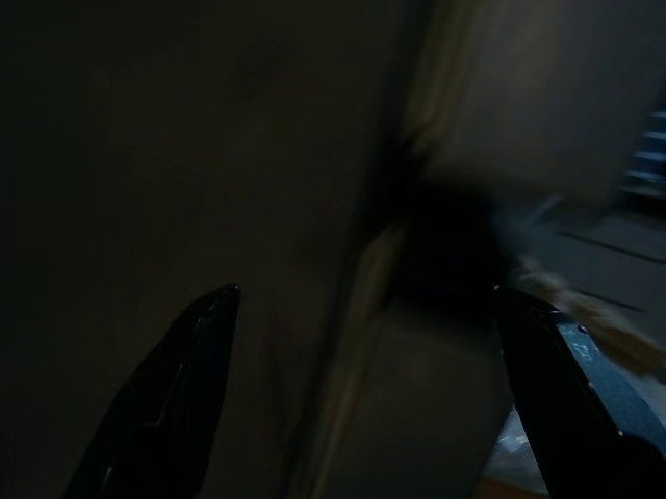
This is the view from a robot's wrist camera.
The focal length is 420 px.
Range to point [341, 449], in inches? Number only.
7.8
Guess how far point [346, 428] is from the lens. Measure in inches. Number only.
7.7
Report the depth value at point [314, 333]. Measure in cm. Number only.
18.6
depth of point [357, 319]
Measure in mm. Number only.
179
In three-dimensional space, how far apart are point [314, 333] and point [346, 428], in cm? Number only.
5.0
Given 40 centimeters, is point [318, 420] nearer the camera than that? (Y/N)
Y.
